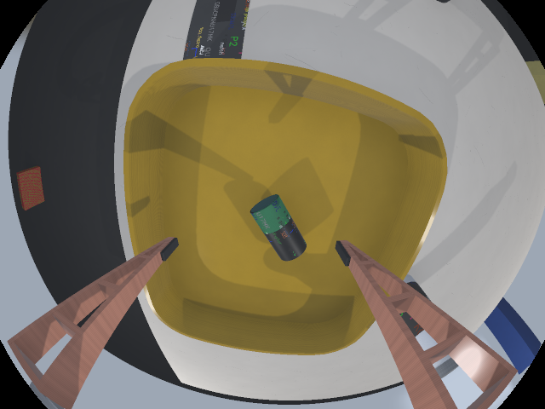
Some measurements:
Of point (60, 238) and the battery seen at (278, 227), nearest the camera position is the battery seen at (278, 227).
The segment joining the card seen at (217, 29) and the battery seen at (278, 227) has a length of 180 millimeters.
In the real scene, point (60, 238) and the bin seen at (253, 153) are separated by 2413 millimeters, point to point.
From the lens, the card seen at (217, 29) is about 110 millimeters away.
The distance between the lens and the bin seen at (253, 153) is 146 millimeters.
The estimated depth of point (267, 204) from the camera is 137 millimeters.
